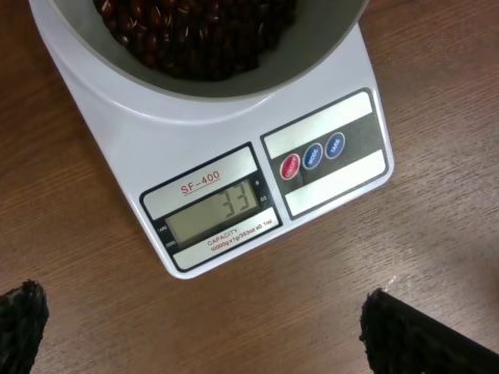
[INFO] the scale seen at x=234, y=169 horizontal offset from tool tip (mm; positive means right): 14
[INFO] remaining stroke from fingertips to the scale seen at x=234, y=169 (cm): 10
